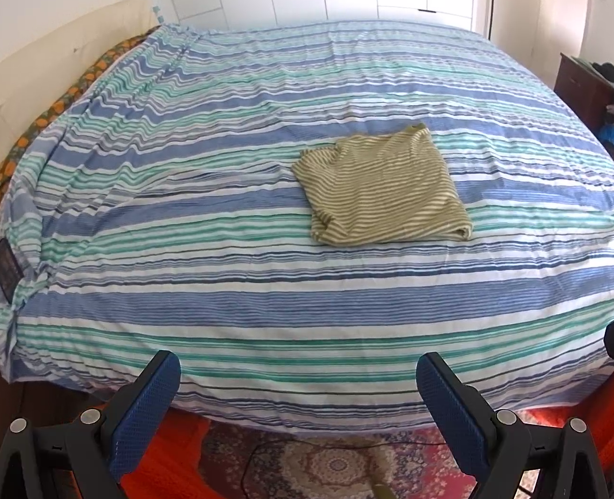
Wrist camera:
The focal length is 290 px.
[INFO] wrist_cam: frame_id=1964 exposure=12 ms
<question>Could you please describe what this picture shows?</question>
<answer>A folded striped garment or cloth lies on a bed with a striped cover, seen from above a gripper's two fingers, with a patterned rug on the floor below.</answer>
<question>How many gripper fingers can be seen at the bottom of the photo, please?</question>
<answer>Two gripper fingers.</answer>
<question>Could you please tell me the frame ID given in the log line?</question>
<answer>The frame ID in the log line is 1964.</answer>
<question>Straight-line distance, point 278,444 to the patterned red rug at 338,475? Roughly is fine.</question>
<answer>Approximately 0.18 meters</answer>
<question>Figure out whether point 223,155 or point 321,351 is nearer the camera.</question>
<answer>Point 321,351</answer>
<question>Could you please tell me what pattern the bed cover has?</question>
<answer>The bed cover has stripes of varying widths.</answer>
